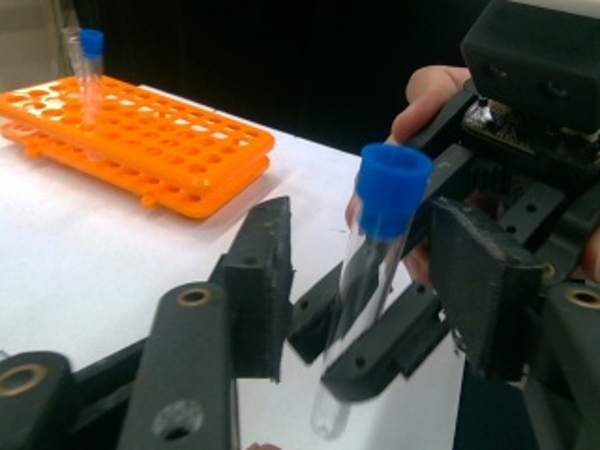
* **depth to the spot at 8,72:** 153cm
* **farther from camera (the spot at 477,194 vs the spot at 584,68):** the spot at 477,194
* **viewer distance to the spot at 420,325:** 12cm
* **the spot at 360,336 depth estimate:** 11cm
